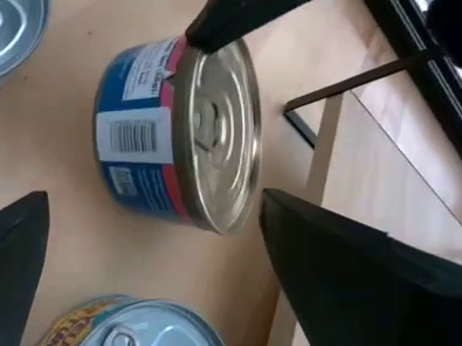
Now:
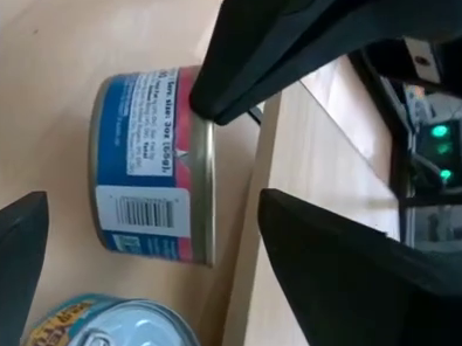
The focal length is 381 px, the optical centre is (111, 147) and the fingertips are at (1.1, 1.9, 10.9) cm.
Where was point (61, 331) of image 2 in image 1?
[85, 321]
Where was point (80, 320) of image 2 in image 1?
[104, 313]
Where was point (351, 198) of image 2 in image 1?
[423, 235]
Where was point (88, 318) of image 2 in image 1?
[112, 311]
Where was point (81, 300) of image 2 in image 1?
[108, 297]
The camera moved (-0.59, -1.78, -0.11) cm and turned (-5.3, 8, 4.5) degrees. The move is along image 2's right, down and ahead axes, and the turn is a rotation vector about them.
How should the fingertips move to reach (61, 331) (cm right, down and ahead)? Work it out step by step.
Same point in image 1: (85, 321)
Lens distortion: small
With the camera's turn undone = (85, 321) rotated by (5.3, -8, -4.5) degrees = (45, 286)
Disparity in y = 286 - 331 = -45 px
Pixels from centre = 286 - 147 = 139 px
Depth = (focal length * move down - pixels from centre * move ahead) / disparity = (381 * (-1.78) - 139 * (-0.11)) / (-45) = (-678.18 - (-15.29)) / (-45) = -662.89 / (-45) = 14.7 cm
Right of the camera = (x - centre x) * depth / focal length = (61 - 111) * 14.7 / 381 = -1.9 cm
Down from the camera = (y - centre y) * depth / focal length = (331 - 147) * 14.7 / 381 = 7.1 cm
Offset = (right, down, depth) - fingertips = (-1.9, 7.1, 14.7) - (1.1, 1.9, 10.9) = (-3.0, 5.2, 3.8) cm
Is that point where the fingertips would close? no
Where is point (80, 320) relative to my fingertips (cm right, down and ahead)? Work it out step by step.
Same point in image 1: (104, 313)
Lens distortion: small
With the camera's turn undone = (104, 313) rotated by (5.3, -8, -4.5) degrees = (63, 276)
Disparity in y = 276 - 320 = -44 px
Pixels from centre = 276 - 147 = 129 px
Depth = (focal length * move down - pixels from centre * move ahead) / disparity = (381 * (-1.78) - 129 * (-0.11)) / (-44) = (-678.18 - (-14.19)) / (-44) = -663.99 / (-44) = 15.1 cm
Right of the camera = (x - centre x) * depth / focal length = (80 - 111) * 15.1 / 381 = -1.2 cm
Down from the camera = (y - centre y) * depth / focal length = (320 - 147) * 15.1 / 381 = 6.9 cm
Offset = (right, down, depth) - fingertips = (-1.2, 6.9, 15.1) - (1.1, 1.9, 10.9) = (-2.3, 5.0, 4.2) cm
Is that point where the fingertips would close? no
